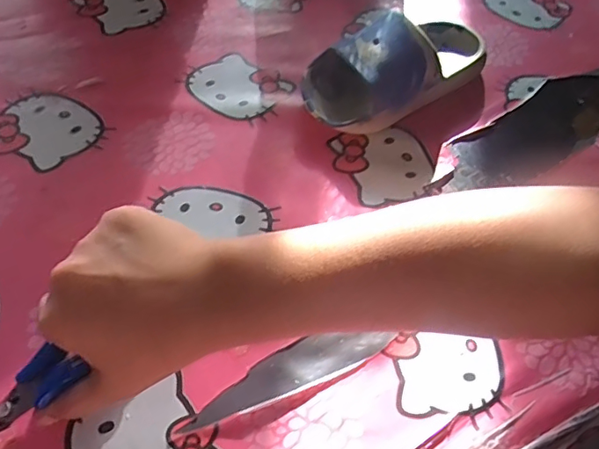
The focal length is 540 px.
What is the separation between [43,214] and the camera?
37.4 centimetres

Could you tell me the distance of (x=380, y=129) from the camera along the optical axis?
1.381 feet

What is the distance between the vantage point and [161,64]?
46.9cm

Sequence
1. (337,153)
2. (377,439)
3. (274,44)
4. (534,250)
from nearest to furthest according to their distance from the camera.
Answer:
(534,250), (377,439), (337,153), (274,44)

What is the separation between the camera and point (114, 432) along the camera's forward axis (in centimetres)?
29.4

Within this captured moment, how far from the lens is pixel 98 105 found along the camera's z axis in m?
0.44

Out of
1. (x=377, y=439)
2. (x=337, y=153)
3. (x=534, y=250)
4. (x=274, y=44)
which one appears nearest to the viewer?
(x=534, y=250)

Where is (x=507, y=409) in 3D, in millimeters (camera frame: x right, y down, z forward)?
(120, 107, 311)

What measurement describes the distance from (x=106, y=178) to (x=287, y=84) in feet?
0.56

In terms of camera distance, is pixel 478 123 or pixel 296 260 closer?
pixel 296 260

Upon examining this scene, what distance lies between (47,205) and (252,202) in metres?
0.14

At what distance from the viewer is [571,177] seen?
1.378 ft

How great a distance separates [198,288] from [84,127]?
0.24 m

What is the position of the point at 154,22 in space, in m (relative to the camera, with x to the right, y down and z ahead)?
(-0.135, -0.189, 0.502)

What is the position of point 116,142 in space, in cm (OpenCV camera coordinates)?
(-14.0, -6.3, 41.3)

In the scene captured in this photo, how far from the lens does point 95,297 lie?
0.816 feet

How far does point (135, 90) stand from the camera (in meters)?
0.45

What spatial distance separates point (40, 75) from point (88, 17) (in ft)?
0.28

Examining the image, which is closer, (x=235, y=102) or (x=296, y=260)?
(x=296, y=260)

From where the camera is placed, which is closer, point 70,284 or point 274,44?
point 70,284

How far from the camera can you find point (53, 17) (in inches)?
19.53

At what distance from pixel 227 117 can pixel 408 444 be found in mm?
279

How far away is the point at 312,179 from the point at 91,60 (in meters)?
0.23
